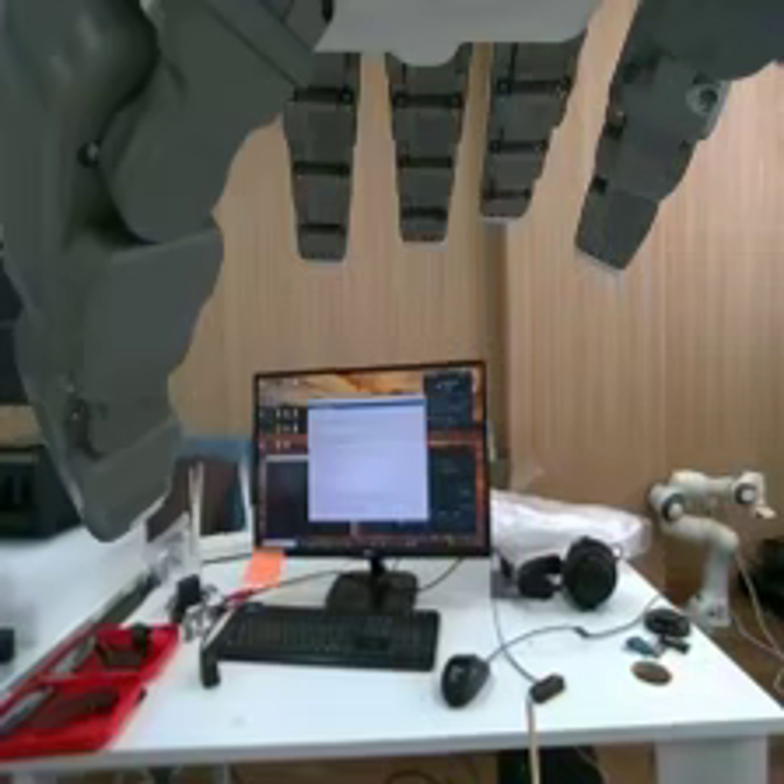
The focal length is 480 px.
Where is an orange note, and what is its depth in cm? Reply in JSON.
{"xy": [264, 568], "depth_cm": 105.1}
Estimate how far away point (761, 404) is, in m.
2.537
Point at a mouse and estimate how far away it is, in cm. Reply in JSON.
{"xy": [463, 677], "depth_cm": 75.4}
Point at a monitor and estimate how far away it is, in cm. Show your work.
Location: (372, 463)
Opposite edges: (258, 472), (485, 465)
Size in pixels = sqrt((485 - 258)**2 + (472 - 465)**2) = 227 px
Physical size ~ 51.0 cm
Depth = focal length * physical size / size in pixels = 480 * 51.0 / 227 = 107.8 cm
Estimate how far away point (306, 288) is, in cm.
268.6
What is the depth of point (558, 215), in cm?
244.8
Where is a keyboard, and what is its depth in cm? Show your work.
Location: (253, 631)
Opposite edges: (223, 630), (436, 643)
Size in pixels = sqrt((436 - 223)**2 + (643 - 630)**2) = 213 px
Physical size ~ 42.1 cm
Depth = focal length * physical size / size in pixels = 480 * 42.1 / 213 = 94.9 cm
